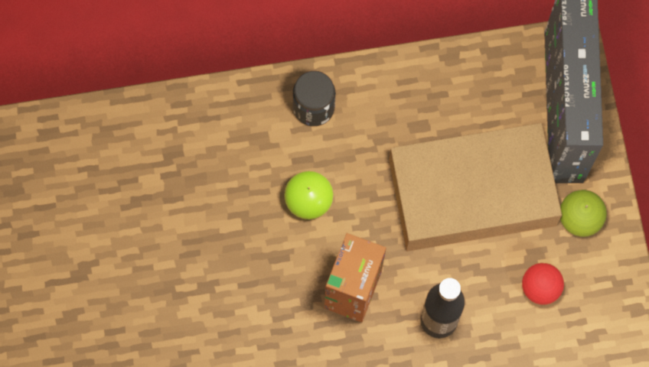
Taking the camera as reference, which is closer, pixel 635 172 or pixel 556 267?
pixel 556 267

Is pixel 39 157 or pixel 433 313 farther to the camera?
pixel 39 157

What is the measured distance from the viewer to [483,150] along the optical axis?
316.6cm

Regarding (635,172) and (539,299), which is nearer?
(539,299)

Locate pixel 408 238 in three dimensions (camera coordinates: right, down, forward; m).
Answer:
(0.132, 0.086, 3.127)

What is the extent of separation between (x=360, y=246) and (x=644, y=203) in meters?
1.323

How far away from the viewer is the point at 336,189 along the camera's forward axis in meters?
3.219

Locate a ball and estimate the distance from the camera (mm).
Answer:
[543,284], 3115 mm

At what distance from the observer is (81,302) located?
3.164 meters

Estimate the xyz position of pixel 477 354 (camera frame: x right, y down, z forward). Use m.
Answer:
(0.242, 0.271, 3.150)

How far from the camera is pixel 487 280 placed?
3.183 m

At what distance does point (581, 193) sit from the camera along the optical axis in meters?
3.159

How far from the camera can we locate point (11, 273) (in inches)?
125.00

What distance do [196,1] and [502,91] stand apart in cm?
120.5

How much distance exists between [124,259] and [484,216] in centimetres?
57.9

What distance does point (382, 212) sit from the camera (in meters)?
3.211

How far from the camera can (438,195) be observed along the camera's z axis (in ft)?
10.319

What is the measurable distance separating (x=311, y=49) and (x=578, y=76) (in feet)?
4.277

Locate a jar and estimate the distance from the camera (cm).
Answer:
(314, 99), 316.0 cm
